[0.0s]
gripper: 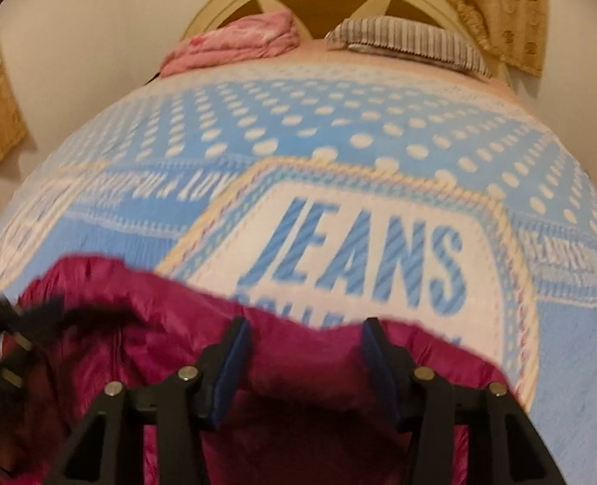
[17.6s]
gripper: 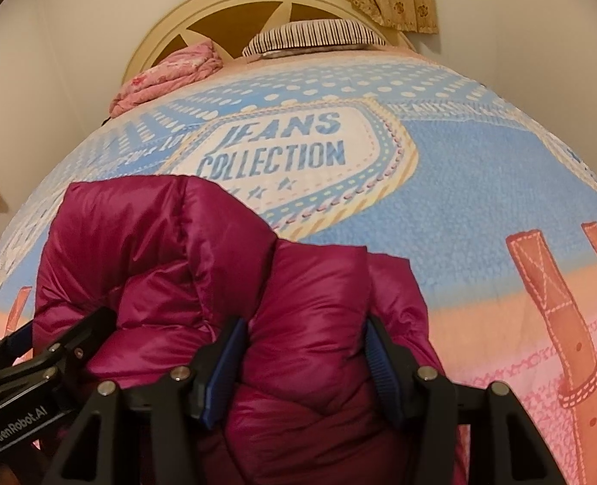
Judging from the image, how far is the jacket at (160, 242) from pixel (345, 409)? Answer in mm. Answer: 102 mm.
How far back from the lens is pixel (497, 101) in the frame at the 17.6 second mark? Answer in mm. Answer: 398 mm.
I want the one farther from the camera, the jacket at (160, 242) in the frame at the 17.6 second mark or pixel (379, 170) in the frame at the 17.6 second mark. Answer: Pixel (379, 170) in the frame at the 17.6 second mark.
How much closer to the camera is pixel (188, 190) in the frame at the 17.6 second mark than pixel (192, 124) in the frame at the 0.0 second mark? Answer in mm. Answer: 295 mm.
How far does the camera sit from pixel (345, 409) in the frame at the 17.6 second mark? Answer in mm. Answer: 78 mm.
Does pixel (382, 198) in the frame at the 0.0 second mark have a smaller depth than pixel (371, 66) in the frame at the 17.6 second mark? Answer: Yep.
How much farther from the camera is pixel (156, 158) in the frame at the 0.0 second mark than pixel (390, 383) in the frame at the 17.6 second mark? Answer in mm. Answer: 271 mm.
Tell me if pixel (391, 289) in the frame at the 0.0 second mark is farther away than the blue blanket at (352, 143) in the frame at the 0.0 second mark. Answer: Nope.
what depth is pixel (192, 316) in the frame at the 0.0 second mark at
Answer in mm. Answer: 123 mm.
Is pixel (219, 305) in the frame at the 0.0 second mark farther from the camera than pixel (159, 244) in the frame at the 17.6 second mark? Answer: Yep.
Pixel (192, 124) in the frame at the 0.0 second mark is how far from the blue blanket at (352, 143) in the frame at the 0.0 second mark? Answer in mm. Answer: 291 mm.
